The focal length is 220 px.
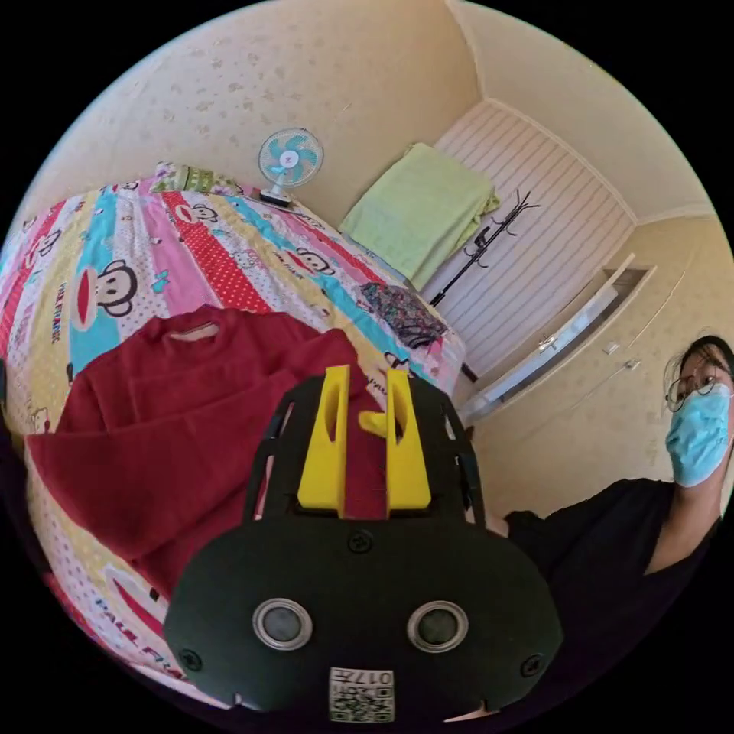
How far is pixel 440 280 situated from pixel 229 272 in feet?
8.385

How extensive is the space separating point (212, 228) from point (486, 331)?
311.7 centimetres

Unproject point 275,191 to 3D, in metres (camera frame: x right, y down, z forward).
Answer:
(-0.714, -1.372, 1.167)

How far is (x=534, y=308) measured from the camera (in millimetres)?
2272

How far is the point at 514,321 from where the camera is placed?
249.7 centimetres

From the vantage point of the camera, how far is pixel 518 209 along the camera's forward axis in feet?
5.034

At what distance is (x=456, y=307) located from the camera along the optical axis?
276.5cm

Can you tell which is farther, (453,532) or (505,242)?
(505,242)

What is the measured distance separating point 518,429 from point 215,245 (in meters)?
2.173

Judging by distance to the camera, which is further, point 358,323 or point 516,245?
point 516,245

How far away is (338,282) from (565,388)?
1.831 meters

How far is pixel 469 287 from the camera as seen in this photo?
8.370 feet

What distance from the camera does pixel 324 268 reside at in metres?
0.897

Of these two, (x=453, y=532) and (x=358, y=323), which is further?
(x=358, y=323)

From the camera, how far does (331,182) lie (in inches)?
63.05

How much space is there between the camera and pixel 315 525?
49 millimetres

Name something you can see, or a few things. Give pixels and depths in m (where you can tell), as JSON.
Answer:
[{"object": "green towel", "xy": [417, 206], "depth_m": 1.896}, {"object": "small fan", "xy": [289, 156]}, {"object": "patterned bedspread", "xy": [153, 230]}, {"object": "dark patterned cloth", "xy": [401, 310], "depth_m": 0.909}, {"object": "coat rack", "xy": [497, 234]}, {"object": "red thermal shirt", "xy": [177, 428]}]

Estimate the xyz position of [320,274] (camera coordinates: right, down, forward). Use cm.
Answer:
(-21.6, -43.0, 85.3)
